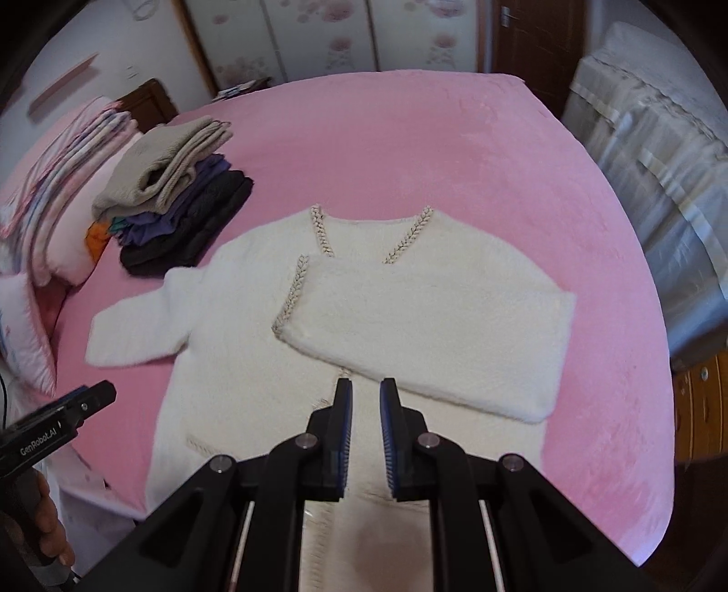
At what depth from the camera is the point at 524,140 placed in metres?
0.533

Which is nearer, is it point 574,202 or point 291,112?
point 574,202

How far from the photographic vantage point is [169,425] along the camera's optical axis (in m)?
0.326

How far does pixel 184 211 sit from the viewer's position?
0.442m

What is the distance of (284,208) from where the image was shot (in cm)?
51.1

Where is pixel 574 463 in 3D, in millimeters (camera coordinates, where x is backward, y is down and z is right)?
(-238, 188, 262)

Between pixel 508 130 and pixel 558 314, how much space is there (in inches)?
22.45

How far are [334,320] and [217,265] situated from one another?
0.252 meters

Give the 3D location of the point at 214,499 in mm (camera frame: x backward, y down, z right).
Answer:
(-50, 45, -37)

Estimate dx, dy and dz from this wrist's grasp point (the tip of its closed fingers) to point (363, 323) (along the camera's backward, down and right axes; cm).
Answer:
(-23.4, -2.4, -0.3)

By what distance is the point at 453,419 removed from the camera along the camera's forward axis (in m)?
0.293

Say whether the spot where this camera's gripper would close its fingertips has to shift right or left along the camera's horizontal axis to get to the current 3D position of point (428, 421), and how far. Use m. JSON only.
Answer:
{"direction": "right", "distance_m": 0.070}

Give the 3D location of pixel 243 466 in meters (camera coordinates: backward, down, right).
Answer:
(-0.068, 0.045, -0.036)

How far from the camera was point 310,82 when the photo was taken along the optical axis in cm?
100.1

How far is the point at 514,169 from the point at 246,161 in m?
0.684

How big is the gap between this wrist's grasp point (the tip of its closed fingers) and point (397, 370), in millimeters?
204

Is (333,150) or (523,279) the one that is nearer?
(523,279)

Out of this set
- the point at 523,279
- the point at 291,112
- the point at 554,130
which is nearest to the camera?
the point at 523,279

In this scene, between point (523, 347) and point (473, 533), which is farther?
point (523, 347)

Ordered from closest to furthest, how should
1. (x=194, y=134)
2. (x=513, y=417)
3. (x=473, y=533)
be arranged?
(x=473, y=533) < (x=513, y=417) < (x=194, y=134)

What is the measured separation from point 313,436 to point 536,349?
0.319 meters

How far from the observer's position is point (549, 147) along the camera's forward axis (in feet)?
1.674

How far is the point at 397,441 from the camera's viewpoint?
0.079m

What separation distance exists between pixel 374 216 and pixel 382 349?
0.241 metres

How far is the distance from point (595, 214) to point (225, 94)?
2.150 m

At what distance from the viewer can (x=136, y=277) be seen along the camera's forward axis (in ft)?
1.650

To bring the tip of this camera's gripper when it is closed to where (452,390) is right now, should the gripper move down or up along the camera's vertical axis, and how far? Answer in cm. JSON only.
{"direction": "down", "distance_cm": 5.2}
